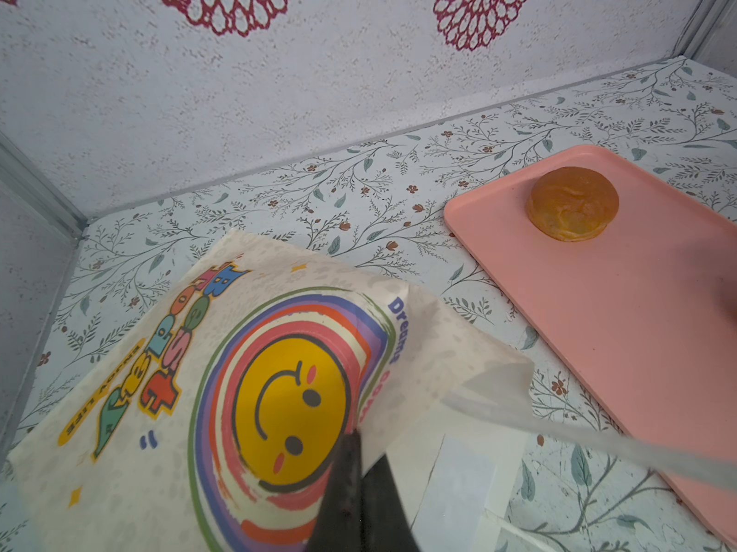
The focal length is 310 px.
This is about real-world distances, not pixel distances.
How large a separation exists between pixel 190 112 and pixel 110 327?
0.310m

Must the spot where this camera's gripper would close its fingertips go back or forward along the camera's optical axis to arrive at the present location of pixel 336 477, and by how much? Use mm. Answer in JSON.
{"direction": "back", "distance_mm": 19}

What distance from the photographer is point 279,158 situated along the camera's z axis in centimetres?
54.9

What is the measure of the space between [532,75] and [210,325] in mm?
700

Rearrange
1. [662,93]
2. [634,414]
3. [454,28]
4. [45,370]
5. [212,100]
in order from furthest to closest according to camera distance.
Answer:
1. [662,93]
2. [454,28]
3. [212,100]
4. [45,370]
5. [634,414]

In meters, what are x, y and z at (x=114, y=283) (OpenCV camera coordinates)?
(-0.341, 0.009, 0.408)

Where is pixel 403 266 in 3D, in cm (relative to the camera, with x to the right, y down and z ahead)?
(4.1, -1.1, 38.2)

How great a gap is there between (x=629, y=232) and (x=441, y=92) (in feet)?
1.217

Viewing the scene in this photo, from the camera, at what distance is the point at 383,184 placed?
1.559 feet

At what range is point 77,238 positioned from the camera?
51.0 centimetres

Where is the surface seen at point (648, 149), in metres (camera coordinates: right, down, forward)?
(0.407, -0.172, 0.464)

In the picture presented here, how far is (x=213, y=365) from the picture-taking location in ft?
0.453

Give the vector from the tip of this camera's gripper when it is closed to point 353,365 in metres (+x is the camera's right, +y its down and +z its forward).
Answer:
(-0.002, -0.021, 0.016)

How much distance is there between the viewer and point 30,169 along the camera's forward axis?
44.4cm

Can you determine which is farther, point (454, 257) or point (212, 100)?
point (212, 100)

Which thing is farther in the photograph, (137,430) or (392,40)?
(392,40)

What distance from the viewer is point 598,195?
0.357m

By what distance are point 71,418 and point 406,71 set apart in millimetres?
583

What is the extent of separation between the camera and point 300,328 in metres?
0.125

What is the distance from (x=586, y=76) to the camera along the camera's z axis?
61.9cm

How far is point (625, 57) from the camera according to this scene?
2.056ft

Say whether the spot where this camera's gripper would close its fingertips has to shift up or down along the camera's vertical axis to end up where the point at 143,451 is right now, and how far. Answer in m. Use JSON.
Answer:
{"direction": "down", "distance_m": 0.026}

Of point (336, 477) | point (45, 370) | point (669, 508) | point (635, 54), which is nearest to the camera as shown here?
point (336, 477)

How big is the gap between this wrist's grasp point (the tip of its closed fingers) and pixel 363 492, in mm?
22

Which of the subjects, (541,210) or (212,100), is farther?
(212,100)

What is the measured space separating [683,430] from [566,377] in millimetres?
84
